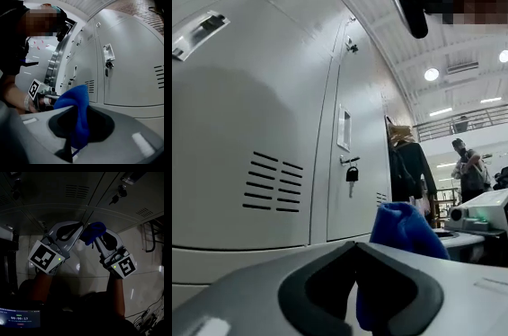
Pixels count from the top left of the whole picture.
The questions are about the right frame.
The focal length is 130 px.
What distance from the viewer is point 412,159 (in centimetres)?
129.2

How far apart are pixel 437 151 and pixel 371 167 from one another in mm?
4609

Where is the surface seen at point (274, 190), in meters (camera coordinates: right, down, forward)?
(-0.072, 0.024, 0.141)

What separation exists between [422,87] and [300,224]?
5.480 meters

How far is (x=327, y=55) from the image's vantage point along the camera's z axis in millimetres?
288

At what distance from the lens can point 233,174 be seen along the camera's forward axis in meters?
0.112

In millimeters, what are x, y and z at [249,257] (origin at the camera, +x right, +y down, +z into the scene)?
(-88, 83, 103)

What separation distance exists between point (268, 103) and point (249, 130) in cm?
4.6

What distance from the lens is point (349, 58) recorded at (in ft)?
1.281

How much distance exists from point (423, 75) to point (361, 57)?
15.714ft

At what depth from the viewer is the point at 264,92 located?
0.495 ft

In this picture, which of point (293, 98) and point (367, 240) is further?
point (367, 240)

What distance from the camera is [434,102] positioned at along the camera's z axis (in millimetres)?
3984

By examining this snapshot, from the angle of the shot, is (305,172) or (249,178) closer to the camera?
(249,178)

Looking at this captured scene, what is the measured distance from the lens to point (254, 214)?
0.119 metres

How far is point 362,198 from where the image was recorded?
279 millimetres

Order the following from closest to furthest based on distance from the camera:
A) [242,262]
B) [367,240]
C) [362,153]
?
[242,262] < [367,240] < [362,153]

